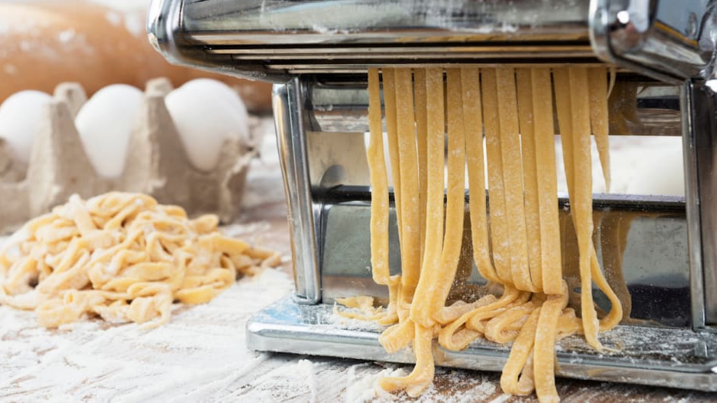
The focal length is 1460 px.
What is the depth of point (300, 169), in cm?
56.3
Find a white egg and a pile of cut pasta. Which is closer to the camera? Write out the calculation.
White egg: pixel (108, 126), depth ≈ 77.2 cm
Pile of cut pasta: pixel (119, 261), depth ≈ 63.1 cm
Compare the depths: 63.1 < 77.2
Closer to the camera: pile of cut pasta
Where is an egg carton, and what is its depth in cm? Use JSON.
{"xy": [75, 172], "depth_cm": 75.7}
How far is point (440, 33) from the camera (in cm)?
48.2
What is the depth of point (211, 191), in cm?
76.6
